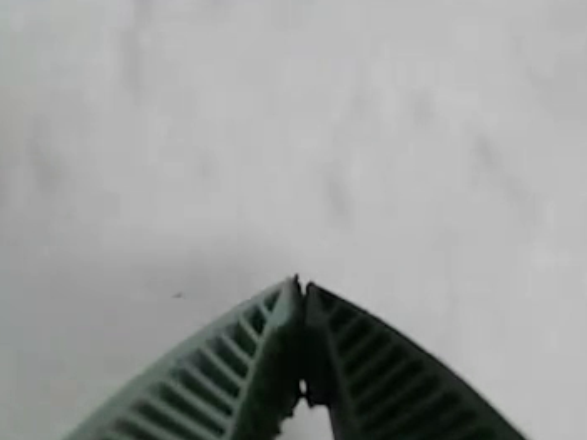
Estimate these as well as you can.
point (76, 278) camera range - 15.5 cm
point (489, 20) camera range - 14.3 cm
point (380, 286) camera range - 14.2 cm
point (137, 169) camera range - 15.4 cm
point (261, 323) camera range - 11.8 cm
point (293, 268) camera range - 14.6 cm
